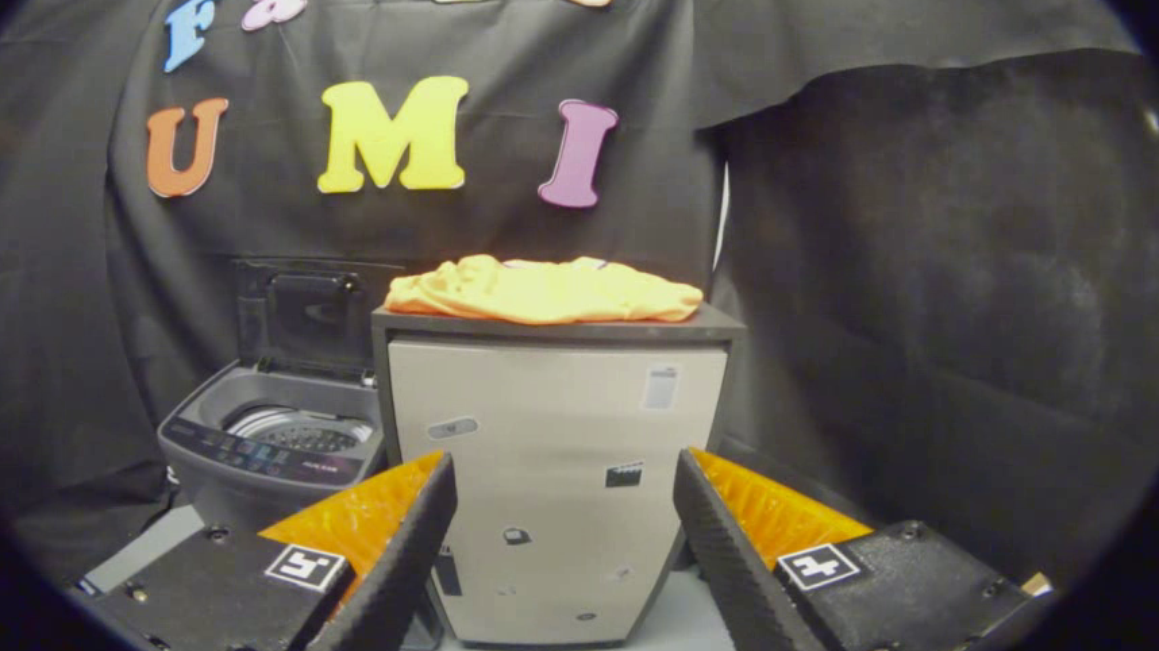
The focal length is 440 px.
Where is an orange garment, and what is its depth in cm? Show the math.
Location: (586, 291)
Edges: (391, 286), (702, 294)
Size in pixels = √((702 − 391)² + (294 − 286)²) = 311 px
Physical size ≈ 35.8 cm
Depth = focal length × physical size ÷ size in pixels = 440 × 35.8 ÷ 311 = 50.6 cm
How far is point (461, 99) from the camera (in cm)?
91.4
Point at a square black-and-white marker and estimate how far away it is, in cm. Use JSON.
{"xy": [304, 567], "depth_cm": 6.1}
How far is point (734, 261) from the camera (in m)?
0.963
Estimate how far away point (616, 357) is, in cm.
41.9
